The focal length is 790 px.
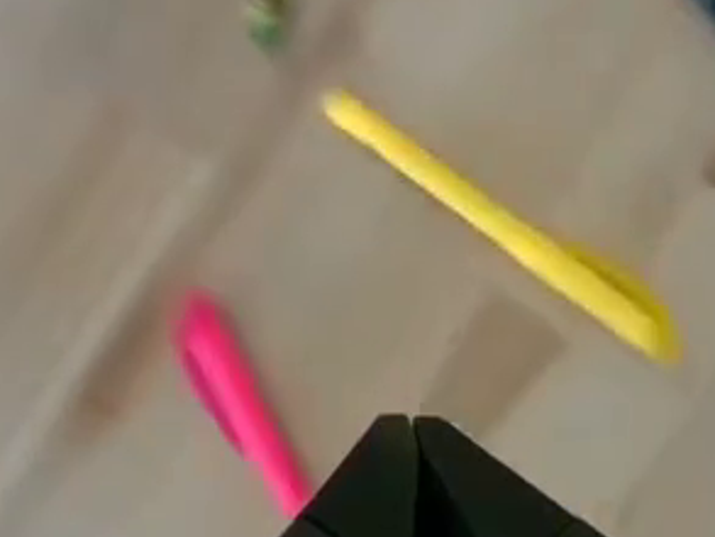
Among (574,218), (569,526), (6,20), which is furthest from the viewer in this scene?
(574,218)

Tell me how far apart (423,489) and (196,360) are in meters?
0.169

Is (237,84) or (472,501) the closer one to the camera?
(472,501)

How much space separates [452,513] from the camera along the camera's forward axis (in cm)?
7.7

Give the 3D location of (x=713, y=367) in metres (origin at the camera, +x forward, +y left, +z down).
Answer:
(0.274, -0.124, 0.035)

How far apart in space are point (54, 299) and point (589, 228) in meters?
0.174

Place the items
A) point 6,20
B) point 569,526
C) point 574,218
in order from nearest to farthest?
point 569,526 < point 6,20 < point 574,218

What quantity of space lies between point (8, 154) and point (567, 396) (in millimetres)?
195

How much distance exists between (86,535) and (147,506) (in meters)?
0.022

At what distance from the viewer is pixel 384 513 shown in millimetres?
73

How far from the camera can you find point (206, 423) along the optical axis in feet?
0.825

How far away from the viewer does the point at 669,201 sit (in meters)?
0.269

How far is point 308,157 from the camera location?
0.826 feet

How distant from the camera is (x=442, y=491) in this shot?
0.081m

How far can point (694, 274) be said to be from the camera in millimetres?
272

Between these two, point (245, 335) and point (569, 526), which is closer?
point (569, 526)

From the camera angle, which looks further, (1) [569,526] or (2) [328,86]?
(2) [328,86]

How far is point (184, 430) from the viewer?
25.1cm

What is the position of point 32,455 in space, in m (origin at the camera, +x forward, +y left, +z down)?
(0.244, 0.103, 0.059)

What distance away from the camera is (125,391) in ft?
0.812

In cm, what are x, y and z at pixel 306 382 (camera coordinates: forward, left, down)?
(25.5, 1.7, 3.7)

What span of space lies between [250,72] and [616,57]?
11.9 centimetres

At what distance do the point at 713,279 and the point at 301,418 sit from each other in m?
0.149
